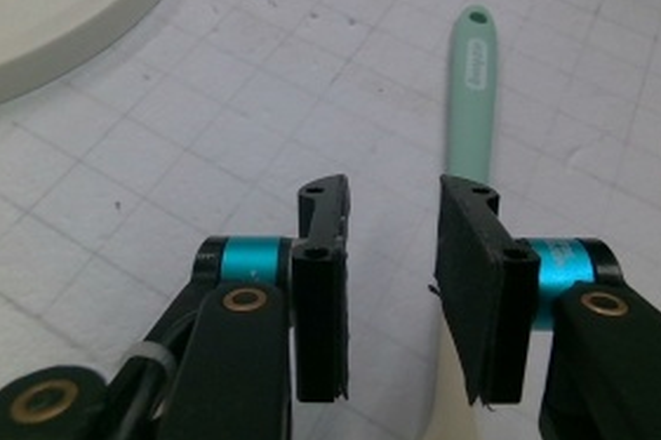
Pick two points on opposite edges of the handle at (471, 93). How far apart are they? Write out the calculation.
Real span ≈ 1.6 cm
Edge pixels: (446, 92), (496, 94)
Apparent span = √((496 - 446)² + (94 - 92)²) = 50 px
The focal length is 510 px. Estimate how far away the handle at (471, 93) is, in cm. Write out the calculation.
Depth = focal length · real span / apparent span = 510 · 1.6 / 50 = 16.3 cm
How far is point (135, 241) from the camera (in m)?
0.137
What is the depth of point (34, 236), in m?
0.135
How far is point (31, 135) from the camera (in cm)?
15.1
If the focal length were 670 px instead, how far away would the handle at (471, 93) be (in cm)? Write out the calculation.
Depth = focal length · real span / apparent span = 670 · 1.6 / 50 = 21.4 cm
